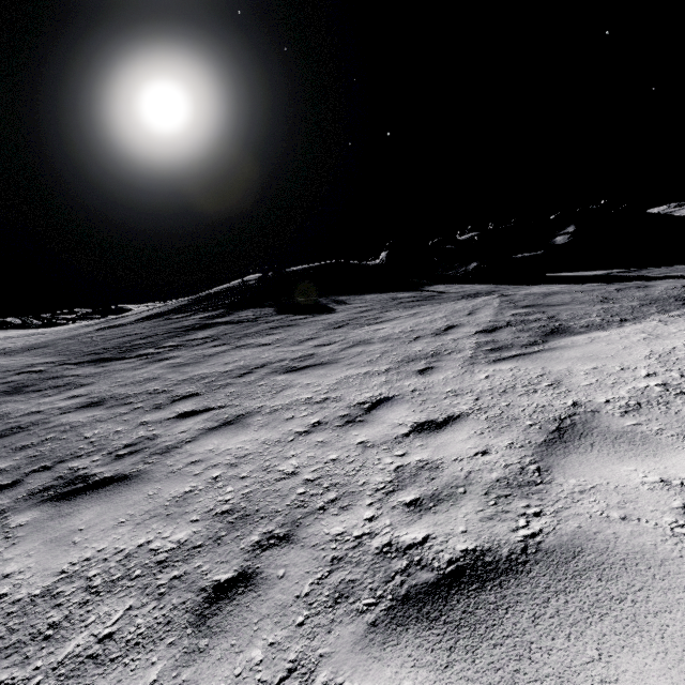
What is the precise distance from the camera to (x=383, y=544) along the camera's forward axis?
211 cm

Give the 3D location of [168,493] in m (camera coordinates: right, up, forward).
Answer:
(-1.70, -1.48, 3.34)

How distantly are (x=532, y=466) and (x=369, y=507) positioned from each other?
1.23 meters

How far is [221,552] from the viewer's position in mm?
2396

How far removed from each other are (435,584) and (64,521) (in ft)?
11.5

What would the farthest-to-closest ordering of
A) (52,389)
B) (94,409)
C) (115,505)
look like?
(52,389) → (94,409) → (115,505)

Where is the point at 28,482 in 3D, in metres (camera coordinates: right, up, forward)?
(-3.91, -1.74, 4.26)

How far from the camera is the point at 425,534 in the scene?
2074 mm

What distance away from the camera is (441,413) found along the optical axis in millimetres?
3791

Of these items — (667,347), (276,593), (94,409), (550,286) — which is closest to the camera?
(276,593)

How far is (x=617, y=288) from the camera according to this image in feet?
29.8

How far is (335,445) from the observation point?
3592mm

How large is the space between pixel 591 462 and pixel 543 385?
1573 millimetres

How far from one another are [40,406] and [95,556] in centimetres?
675

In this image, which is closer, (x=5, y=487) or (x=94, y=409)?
(x=5, y=487)

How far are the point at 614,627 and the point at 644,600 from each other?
0.59 ft

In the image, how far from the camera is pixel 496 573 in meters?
1.68

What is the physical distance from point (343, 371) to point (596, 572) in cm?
500

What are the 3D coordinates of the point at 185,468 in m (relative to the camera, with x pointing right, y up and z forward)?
(-1.75, -1.40, 3.82)

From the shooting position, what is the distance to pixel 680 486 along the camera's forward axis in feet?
6.27

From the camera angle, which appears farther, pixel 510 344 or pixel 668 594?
pixel 510 344

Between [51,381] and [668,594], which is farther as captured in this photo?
[51,381]

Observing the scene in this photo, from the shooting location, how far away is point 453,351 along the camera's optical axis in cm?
612
